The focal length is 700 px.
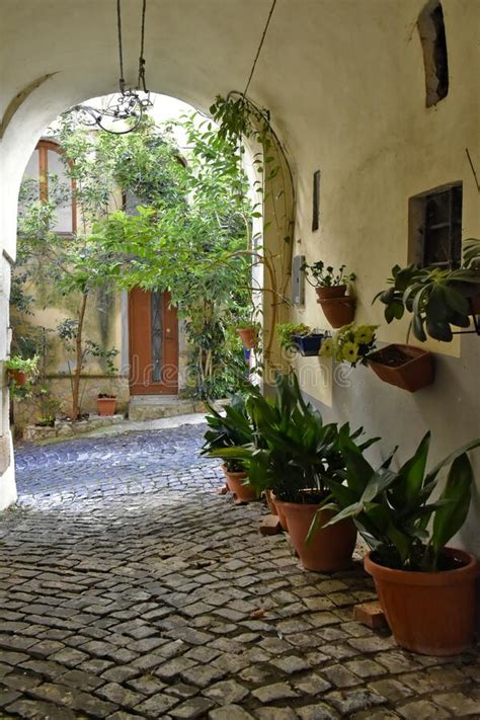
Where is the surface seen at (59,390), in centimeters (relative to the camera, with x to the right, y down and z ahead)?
(-296, 50, 1143)

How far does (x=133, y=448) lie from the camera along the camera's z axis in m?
8.96

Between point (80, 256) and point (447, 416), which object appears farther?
point (80, 256)

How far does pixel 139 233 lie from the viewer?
22.2 feet

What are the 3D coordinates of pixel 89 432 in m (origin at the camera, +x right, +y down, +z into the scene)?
(-2.33, 1.13, 10.83)

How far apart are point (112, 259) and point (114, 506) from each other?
5925 mm

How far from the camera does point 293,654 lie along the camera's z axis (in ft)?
8.66

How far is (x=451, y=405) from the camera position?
2.95m

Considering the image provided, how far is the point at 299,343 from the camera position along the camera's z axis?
5.11m

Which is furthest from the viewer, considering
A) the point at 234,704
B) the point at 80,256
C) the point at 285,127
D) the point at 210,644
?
the point at 80,256

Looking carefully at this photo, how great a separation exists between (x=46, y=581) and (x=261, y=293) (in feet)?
12.0

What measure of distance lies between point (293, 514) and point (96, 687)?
1405 millimetres

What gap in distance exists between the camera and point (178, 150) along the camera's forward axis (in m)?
11.5

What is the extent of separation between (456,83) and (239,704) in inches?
98.8

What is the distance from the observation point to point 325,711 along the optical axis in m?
2.25

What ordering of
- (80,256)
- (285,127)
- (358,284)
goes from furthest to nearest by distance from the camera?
1. (80,256)
2. (285,127)
3. (358,284)

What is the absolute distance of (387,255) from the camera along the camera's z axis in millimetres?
3773

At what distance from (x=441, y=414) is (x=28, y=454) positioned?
738 centimetres

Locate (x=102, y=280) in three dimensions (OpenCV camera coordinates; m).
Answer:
(-1.60, -0.93, 8.13)

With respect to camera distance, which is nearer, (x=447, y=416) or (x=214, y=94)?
(x=447, y=416)

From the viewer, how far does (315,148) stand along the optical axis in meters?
5.34

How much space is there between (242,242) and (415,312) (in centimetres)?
545

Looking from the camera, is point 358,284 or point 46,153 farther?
point 46,153
